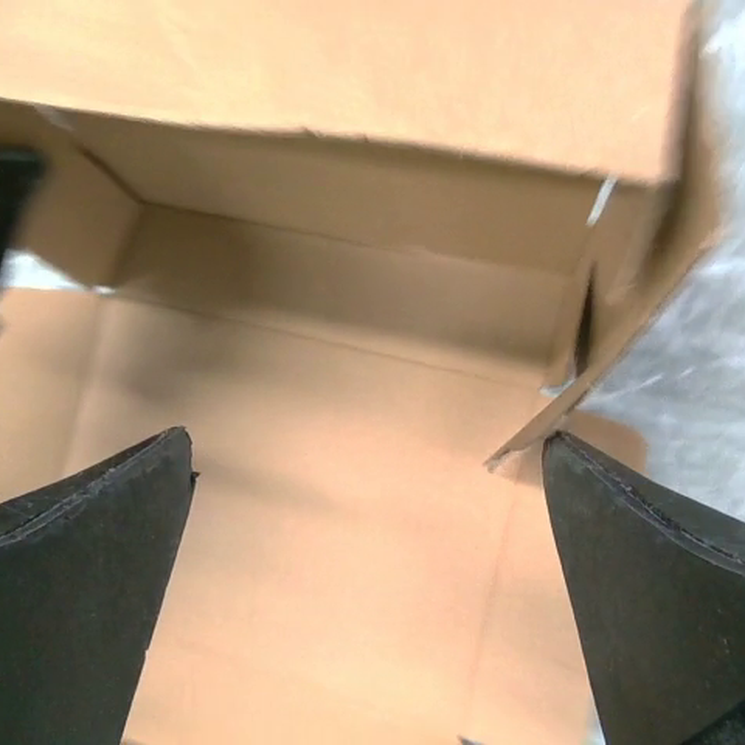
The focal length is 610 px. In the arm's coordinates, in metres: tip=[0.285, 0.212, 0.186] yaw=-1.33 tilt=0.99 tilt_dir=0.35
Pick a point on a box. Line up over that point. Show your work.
Box: at (367, 224)
Spot straight below the gripper: (437, 438)
Error right in the image ≈ -0.033 m
Error up in the image ≈ 0.111 m
Image right, in the arm's axes = (cos(yaw), sin(yaw)) = (cos(-1.33), sin(-1.33)) = (0.238, -0.971)
Image up, in the arm's axes = (-sin(yaw), cos(yaw)) = (0.971, 0.238)
Move = error right × image right + error up × image up = -0.033 × (0.238, -0.971) + 0.111 × (0.971, 0.238) = (0.100, 0.058) m
Target = tip + move = (0.285, 0.212) + (0.100, 0.058) = (0.385, 0.270) m
Distance to move = √(0.100² + 0.058²) = 0.116 m
Lined up before the move (within 0.02 m)? 0.116 ≥ 0.02, so no
